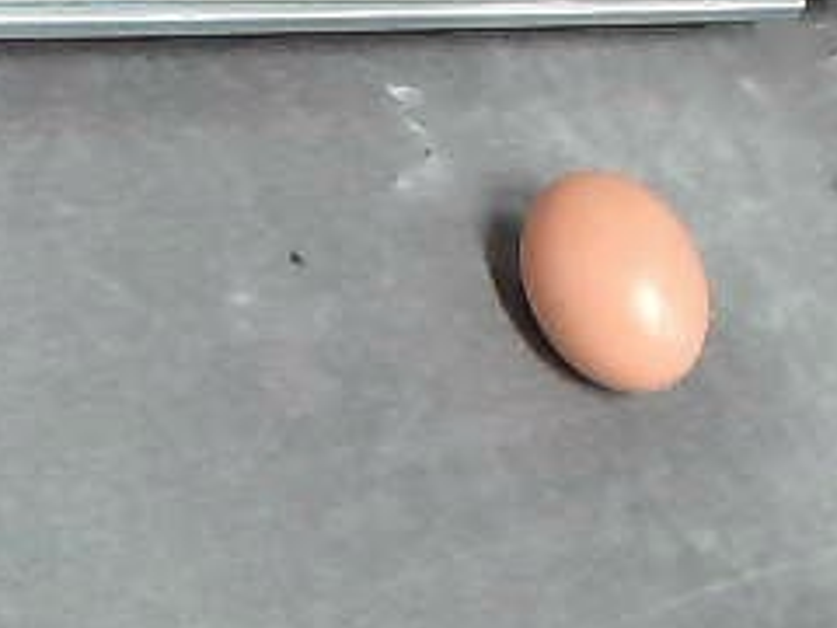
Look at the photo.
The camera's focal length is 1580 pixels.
From where the picture was taken, the egg at (608, 256) is about 15.3in away.
For the egg at (608, 256), the width is 1.8in.
